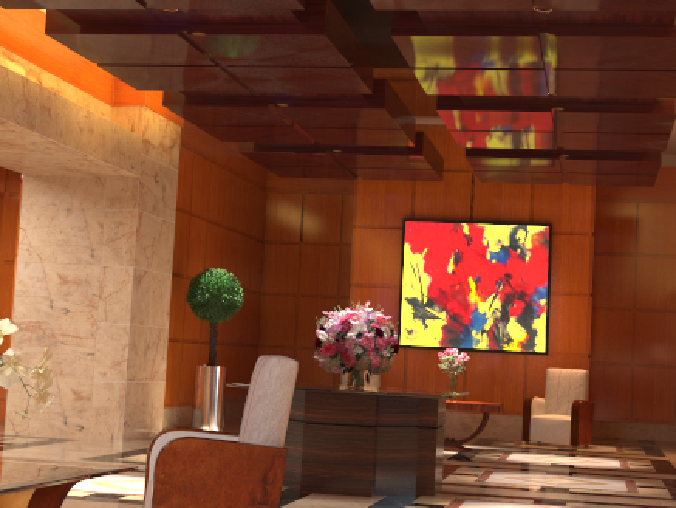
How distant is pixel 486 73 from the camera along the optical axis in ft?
35.9

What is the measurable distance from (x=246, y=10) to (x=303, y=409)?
2914 millimetres

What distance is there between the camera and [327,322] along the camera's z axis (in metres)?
10.3

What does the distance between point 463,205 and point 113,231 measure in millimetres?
5761

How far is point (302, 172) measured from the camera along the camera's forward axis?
17494mm

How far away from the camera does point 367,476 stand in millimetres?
9747

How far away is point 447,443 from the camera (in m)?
15.3

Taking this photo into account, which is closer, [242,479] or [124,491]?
[242,479]

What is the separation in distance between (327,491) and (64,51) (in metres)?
5.53

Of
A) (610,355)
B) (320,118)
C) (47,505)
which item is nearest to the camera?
(47,505)

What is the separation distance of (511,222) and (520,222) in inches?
5.4

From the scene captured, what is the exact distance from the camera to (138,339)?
14530 millimetres

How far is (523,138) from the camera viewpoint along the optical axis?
551 inches

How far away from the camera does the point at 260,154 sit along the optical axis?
16026mm

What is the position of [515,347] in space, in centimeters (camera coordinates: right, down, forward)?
(234, 123, 1810)

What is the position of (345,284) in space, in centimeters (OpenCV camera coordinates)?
(12, 46, 2089)

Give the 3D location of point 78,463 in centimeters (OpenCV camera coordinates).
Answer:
(-105, 85, 557)

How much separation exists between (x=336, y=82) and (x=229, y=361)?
852cm

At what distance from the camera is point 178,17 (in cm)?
999

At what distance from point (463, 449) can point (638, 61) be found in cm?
628

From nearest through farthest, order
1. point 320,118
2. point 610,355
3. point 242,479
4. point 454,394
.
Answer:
point 242,479 → point 454,394 → point 320,118 → point 610,355

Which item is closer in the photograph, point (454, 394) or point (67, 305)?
point (454, 394)
